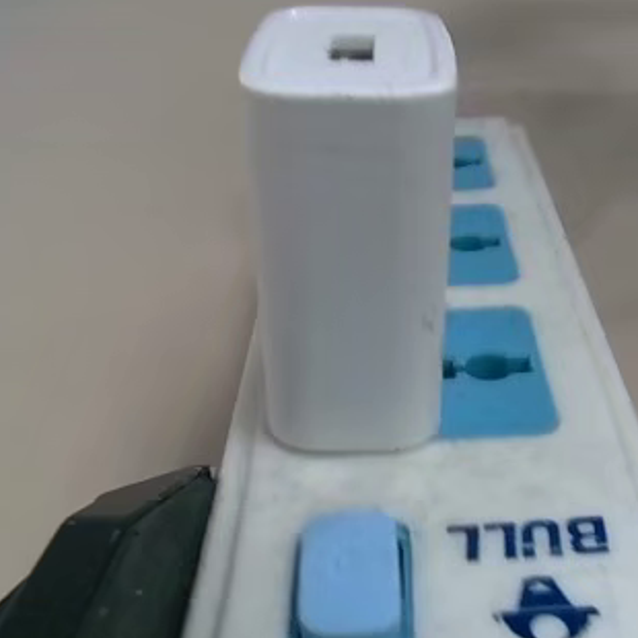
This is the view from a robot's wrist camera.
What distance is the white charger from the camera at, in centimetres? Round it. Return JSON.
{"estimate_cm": 9}

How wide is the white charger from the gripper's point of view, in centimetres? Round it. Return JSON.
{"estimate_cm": 2}

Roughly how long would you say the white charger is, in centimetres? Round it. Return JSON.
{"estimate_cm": 6}

